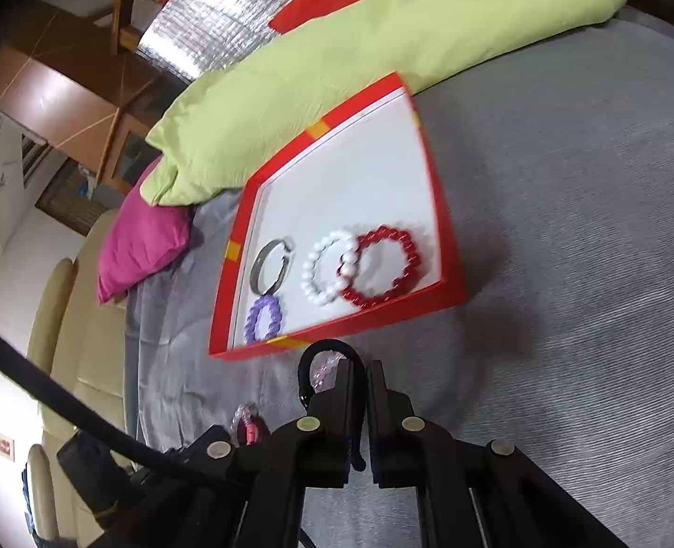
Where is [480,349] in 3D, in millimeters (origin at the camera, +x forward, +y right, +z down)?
(129, 72, 38)

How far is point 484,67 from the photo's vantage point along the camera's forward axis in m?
0.217

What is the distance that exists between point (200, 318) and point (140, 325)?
15.94 inches

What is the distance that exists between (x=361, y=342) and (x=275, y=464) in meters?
0.128

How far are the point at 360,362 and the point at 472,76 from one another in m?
0.293

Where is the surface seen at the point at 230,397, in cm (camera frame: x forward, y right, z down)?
(26.7, -11.3, 12.7)

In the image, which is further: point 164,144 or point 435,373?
point 164,144

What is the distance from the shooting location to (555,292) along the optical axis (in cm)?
11.2

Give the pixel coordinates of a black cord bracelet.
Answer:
(325, 353)

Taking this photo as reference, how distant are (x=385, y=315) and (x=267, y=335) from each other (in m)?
0.132

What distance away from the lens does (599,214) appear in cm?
10.6

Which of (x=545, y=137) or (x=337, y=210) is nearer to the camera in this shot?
(x=545, y=137)

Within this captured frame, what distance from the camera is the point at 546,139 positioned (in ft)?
0.474

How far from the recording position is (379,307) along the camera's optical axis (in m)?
0.150

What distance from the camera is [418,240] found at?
0.594ft

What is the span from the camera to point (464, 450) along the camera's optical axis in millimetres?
66

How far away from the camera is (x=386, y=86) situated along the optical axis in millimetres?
273

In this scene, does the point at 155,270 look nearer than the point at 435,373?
No
